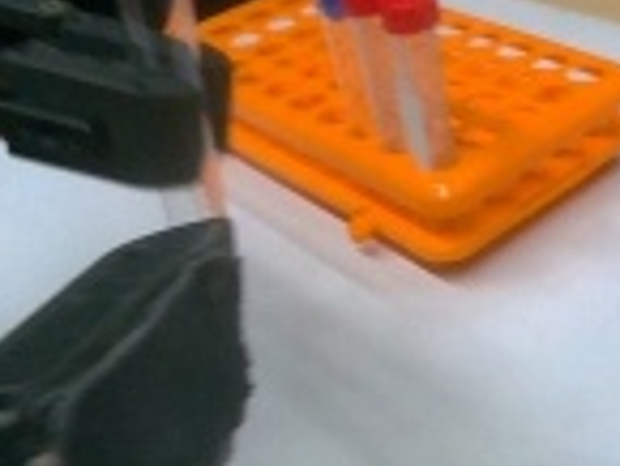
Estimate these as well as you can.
the point at column 549, row 438 z distance from camera ... 0.30 m
distance from camera to the point at column 113, row 455 ... 0.07 m
spatial distance the point at column 549, row 438 to the point at column 147, row 463 ... 0.24 m
